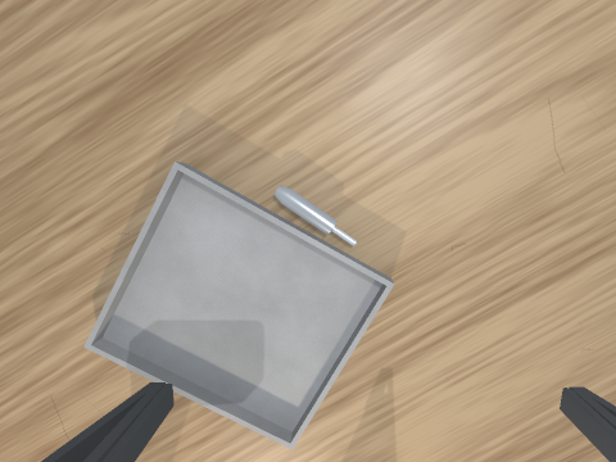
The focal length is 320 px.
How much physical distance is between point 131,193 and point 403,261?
180 millimetres

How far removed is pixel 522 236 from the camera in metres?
0.194

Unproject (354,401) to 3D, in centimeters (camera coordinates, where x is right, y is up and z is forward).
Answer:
(3.4, -12.0, 22.1)

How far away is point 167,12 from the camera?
0.641 feet

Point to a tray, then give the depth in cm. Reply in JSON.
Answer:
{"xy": [236, 307], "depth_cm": 21.5}

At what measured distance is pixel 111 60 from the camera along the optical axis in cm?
20.3

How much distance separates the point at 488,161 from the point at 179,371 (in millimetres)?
247

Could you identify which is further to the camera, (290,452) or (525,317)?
(290,452)

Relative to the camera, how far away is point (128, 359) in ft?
0.719

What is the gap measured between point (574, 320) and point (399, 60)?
207mm

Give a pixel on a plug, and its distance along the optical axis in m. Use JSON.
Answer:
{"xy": [311, 213], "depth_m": 0.194}

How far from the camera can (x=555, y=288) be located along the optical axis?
0.646 ft

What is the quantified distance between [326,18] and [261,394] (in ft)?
0.803

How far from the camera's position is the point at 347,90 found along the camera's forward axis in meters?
0.192

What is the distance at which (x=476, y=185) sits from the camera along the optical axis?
192mm

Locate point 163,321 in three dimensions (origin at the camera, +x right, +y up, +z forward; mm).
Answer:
(-94, -60, 221)

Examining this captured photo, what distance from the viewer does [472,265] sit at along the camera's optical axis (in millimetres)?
200
